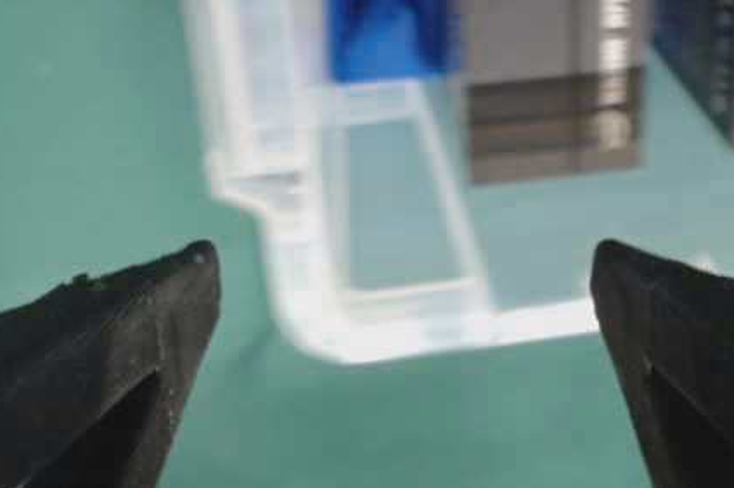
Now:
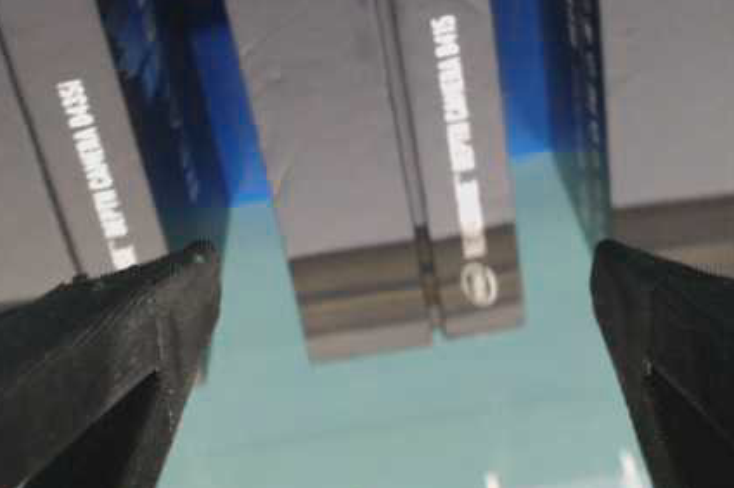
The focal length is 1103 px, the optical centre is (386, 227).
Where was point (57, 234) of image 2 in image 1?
[563, 24]
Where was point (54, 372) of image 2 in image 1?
on the gripper
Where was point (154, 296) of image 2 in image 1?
on the gripper
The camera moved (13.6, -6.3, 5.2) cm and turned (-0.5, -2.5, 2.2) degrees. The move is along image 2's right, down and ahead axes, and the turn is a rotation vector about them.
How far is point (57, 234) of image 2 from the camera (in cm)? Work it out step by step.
In image 1: (563, 24)
Lens distortion: small
With the camera's turn undone = (563, 24) rotated by (0.5, 2.5, -2.2) degrees = (605, 5)
Parallax in x = 605 − 57 = 548 px
Pixels from centre = 605 − 386 = 219 px
Depth = (focal length × move right − pixels from centre × move ahead) / parallax = (1103 × 13.6 − 219 × 5.2) / 548 = (15000.8 − 1138.8) / 548 = 13862 / 548 = 25.3 cm
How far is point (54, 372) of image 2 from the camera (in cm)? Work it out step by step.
In image 1: it moves with the camera, so can't triangulate
Estimated depth ≈ 11.1 cm
